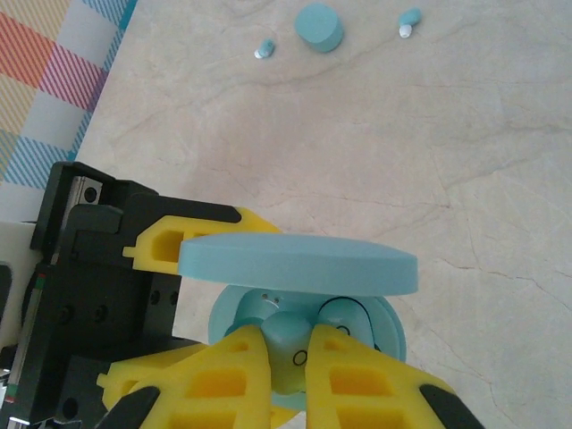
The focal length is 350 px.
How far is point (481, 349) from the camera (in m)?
0.275
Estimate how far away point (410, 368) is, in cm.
6.9
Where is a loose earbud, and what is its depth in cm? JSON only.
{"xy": [264, 48], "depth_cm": 43.5}
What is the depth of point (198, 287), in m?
0.437
